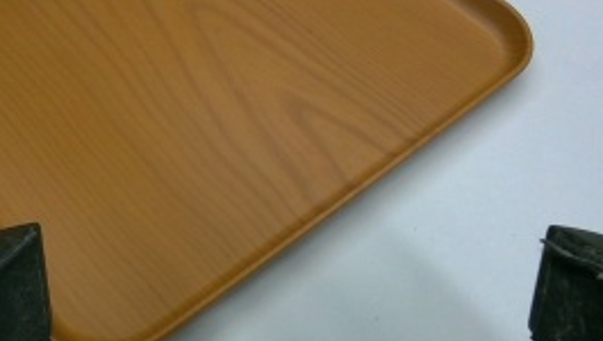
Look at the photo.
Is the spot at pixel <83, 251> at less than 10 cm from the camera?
no
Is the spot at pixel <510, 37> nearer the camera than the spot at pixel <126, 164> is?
no
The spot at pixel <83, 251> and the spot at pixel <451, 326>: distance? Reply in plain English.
The 3D distance between the spot at pixel <83, 251> and the spot at pixel <451, 326> comes to 14.5 cm.
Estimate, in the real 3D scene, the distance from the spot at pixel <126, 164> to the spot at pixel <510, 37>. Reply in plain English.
The distance of the spot at pixel <126, 164> from the spot at pixel <510, 37> is about 20.2 cm.
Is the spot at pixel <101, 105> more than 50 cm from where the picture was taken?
no
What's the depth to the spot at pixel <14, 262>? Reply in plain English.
The distance from the camera to the spot at pixel <14, 262> is 7.2 cm.
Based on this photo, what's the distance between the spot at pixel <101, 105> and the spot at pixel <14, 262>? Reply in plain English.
The distance separating the spot at pixel <101, 105> and the spot at pixel <14, 262> is roughly 16.4 cm.
